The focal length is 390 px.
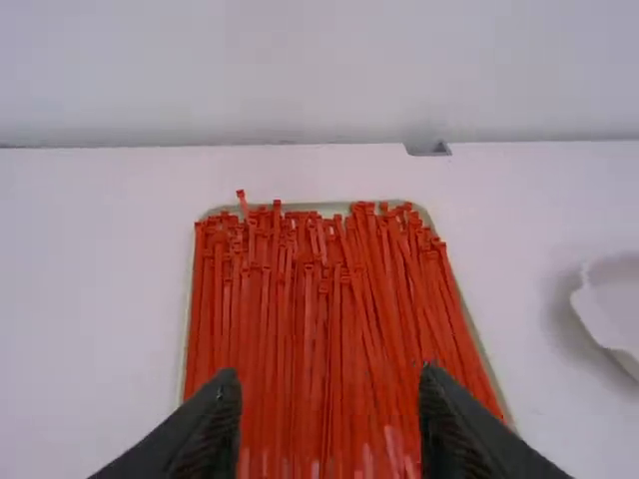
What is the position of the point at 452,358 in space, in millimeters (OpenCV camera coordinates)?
(110, 102, 342)

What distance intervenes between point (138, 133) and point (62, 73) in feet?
0.33

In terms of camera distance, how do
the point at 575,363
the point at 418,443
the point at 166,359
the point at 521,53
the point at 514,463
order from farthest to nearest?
1. the point at 521,53
2. the point at 575,363
3. the point at 166,359
4. the point at 418,443
5. the point at 514,463

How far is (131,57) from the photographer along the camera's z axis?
0.44 meters

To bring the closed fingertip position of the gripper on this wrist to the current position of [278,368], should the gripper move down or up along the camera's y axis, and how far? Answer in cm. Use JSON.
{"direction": "down", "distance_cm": 6.9}

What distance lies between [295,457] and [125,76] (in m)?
0.45

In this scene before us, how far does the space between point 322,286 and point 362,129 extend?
11.03 inches

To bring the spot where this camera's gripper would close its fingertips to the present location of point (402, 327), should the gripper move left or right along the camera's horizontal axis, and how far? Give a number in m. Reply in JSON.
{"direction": "right", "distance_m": 0.068}

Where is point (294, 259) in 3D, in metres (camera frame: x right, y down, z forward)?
(-0.034, 0.017, 0.392)

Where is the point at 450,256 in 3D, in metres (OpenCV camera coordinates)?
(0.135, 0.015, 0.429)

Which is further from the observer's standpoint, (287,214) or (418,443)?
(287,214)

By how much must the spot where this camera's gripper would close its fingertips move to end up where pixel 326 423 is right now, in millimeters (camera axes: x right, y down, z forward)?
(-1, 104, 203)

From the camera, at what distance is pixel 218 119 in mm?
514

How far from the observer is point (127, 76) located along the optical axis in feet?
1.50

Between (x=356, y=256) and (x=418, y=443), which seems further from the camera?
(x=356, y=256)

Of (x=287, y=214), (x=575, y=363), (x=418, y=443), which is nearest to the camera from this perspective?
(x=418, y=443)

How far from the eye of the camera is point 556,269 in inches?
16.96

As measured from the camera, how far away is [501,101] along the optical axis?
0.56 m

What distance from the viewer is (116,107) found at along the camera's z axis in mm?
481

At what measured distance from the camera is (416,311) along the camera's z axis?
370 mm

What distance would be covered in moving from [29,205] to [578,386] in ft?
1.91

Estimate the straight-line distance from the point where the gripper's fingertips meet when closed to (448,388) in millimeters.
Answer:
30

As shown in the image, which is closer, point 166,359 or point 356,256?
point 166,359

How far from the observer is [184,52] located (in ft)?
1.46

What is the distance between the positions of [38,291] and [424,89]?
1.646 ft

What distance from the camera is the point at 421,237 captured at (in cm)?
42.5

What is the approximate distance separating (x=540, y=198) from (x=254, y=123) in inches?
15.50
